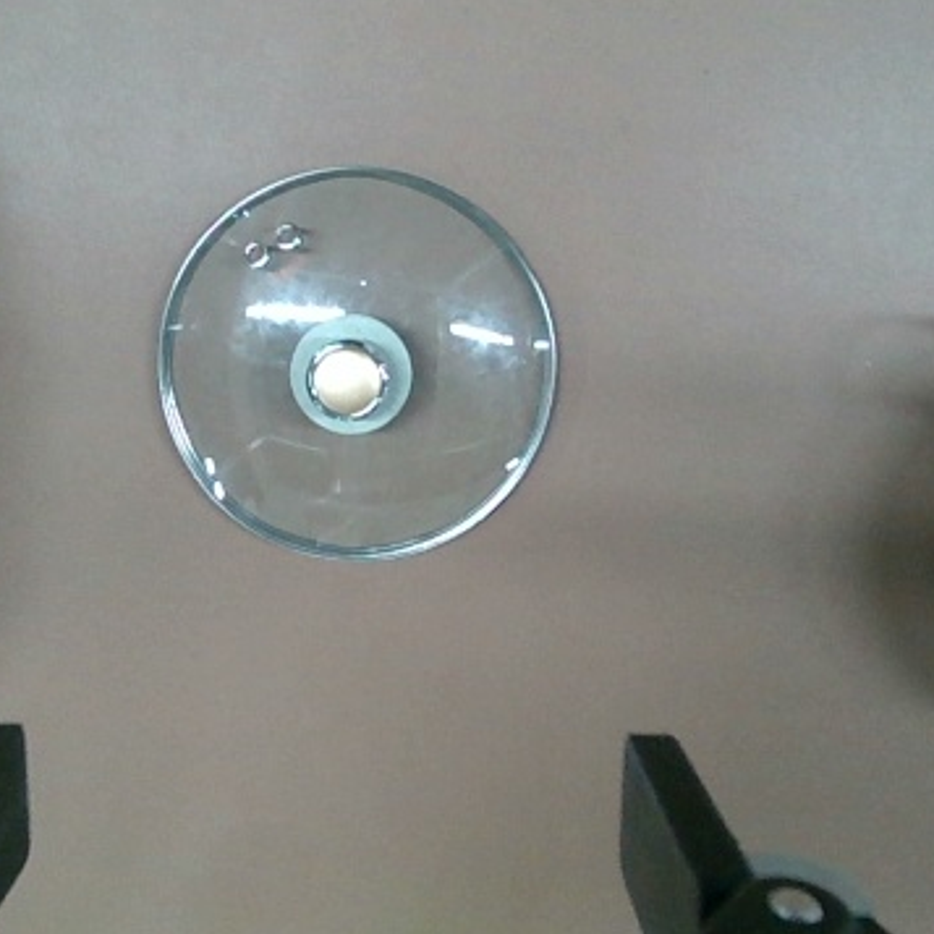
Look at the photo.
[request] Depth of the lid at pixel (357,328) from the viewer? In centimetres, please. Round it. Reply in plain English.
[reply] 59 centimetres from the camera.
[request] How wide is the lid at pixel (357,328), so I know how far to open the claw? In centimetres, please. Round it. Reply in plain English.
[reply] About 24 centimetres across.
